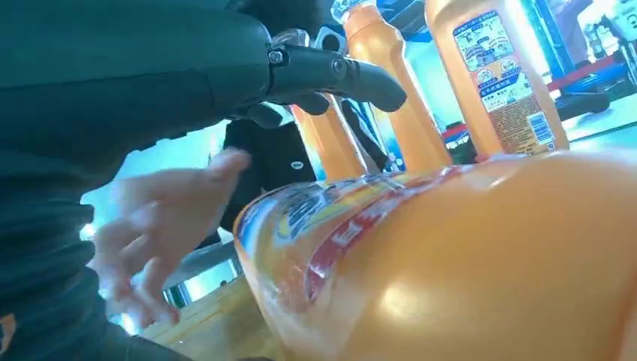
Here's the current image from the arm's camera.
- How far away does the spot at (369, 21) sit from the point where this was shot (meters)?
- The spot at (369, 21) sits about 0.39 m away.
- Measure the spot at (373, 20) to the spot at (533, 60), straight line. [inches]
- About 7 in, straight-line.
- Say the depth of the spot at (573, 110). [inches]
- Roughly 28 in.
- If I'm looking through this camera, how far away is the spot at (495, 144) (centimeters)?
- About 35 cm from the camera.
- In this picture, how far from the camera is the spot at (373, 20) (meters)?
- 0.39 m.
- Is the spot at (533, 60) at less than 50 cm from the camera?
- yes
